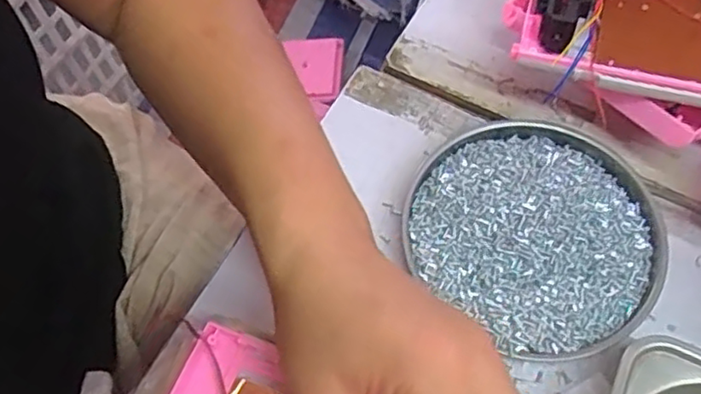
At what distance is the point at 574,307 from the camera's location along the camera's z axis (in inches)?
13.35

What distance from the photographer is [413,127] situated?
417mm

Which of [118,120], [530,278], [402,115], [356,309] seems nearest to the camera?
[356,309]

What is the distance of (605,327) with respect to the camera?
0.336 m

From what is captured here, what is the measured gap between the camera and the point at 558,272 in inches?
13.73

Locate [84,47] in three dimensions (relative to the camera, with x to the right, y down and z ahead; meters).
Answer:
(-0.192, -0.108, 0.481)

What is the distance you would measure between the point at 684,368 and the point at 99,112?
1.380ft

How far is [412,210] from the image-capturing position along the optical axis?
36.9 cm

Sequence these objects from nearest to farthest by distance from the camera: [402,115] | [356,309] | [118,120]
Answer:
[356,309]
[402,115]
[118,120]

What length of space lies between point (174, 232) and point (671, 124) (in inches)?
12.15

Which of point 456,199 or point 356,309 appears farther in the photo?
point 456,199

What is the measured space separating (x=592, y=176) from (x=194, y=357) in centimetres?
23.2

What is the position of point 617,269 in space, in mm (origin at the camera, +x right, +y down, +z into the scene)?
(139, 38, 347)

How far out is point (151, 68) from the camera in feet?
1.167

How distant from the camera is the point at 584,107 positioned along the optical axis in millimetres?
410

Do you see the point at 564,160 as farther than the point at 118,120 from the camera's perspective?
No

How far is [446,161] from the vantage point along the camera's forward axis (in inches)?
15.13

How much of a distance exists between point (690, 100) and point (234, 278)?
0.845ft

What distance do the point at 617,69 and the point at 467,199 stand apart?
10.1 cm

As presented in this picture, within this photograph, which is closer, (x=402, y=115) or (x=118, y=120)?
(x=402, y=115)

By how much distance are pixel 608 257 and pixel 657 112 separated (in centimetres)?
8.1

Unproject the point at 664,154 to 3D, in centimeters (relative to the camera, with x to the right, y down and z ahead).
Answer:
(18.7, -2.5, 39.6)

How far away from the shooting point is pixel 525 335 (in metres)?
0.327
